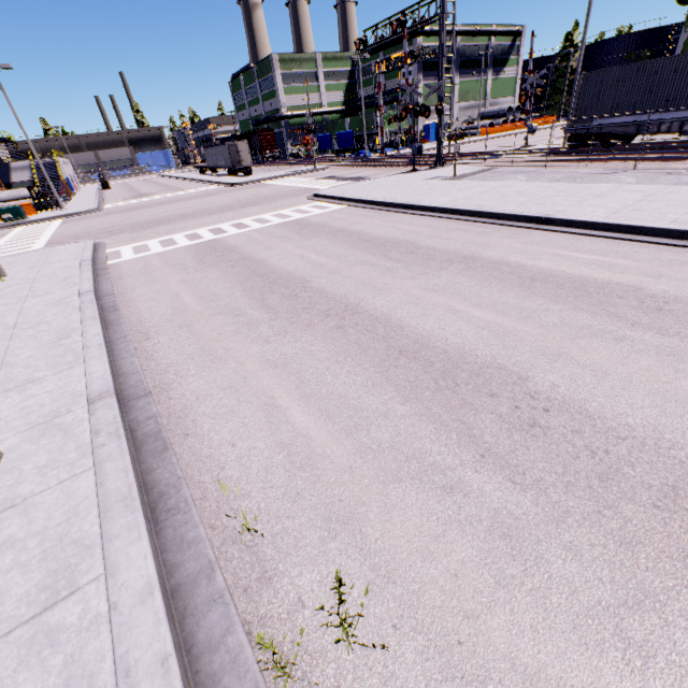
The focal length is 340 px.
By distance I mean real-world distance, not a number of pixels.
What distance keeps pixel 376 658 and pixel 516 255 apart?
8459 mm

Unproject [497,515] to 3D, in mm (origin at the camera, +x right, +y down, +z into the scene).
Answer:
(1354, 1516, 3041)

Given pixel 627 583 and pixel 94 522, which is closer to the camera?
pixel 627 583

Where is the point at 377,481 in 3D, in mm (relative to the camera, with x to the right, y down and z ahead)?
(343, 1387, 3480)

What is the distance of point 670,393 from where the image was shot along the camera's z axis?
4.01 metres

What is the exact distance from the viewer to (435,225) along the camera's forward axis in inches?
463

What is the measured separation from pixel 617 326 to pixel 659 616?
166 inches

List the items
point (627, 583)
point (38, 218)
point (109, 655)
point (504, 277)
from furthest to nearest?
point (38, 218), point (504, 277), point (627, 583), point (109, 655)

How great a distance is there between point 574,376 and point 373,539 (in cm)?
335

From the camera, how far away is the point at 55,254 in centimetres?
1394

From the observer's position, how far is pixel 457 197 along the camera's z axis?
14.1 metres

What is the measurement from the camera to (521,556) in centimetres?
274

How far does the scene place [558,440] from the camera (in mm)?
3645

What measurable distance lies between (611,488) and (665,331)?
132 inches

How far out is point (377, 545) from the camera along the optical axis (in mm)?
2941

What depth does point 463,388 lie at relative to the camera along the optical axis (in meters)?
4.51

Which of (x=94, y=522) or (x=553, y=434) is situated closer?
(x=94, y=522)

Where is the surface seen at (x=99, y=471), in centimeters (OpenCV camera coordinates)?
(-259, 135, 365)

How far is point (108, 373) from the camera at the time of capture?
5348 mm

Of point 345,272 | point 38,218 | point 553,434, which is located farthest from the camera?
point 38,218

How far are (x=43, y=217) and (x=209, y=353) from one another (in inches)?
1201

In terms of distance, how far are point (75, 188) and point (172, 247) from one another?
6195 cm

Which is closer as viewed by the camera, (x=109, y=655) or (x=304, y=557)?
(x=109, y=655)
